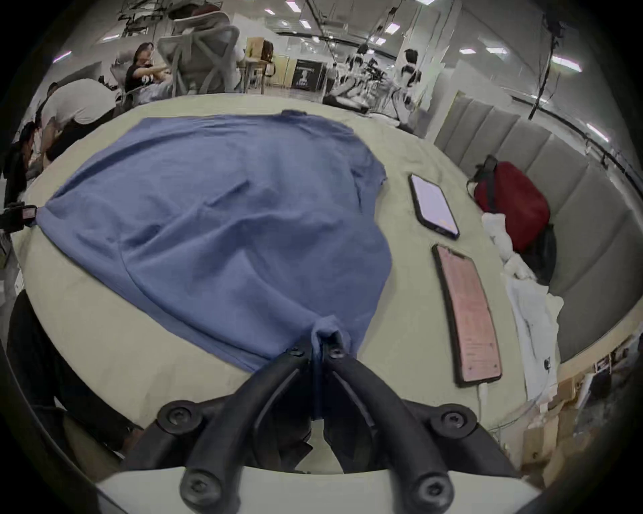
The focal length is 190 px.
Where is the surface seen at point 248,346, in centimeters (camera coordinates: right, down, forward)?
(-4.2, 5.1, 9.7)

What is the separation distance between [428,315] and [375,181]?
0.194 metres

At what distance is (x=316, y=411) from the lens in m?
0.079

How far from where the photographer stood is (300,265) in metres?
0.136

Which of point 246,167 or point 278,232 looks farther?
point 246,167

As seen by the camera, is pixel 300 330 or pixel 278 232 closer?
pixel 300 330

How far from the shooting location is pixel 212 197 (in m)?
0.154

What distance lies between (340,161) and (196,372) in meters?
0.295

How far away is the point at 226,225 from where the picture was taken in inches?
5.27

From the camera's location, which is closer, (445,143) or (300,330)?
(300,330)

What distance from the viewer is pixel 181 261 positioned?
0.111 m

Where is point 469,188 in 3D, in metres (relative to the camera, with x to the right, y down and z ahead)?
(0.408, -0.190, 0.399)

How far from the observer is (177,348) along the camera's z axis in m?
0.091

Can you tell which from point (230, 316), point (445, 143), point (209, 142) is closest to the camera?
point (230, 316)

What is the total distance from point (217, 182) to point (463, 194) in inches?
20.55

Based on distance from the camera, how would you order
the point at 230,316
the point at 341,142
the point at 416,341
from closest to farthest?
1. the point at 230,316
2. the point at 416,341
3. the point at 341,142

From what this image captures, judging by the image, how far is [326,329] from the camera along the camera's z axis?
0.337ft

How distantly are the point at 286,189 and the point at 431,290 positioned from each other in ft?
0.586

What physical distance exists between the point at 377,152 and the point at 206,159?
0.349 m

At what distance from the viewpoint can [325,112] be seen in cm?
58.9

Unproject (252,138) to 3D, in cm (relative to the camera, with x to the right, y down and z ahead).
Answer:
(-11.8, -20.3, 27.2)

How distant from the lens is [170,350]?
88mm

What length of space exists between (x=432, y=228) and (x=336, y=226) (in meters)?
0.161
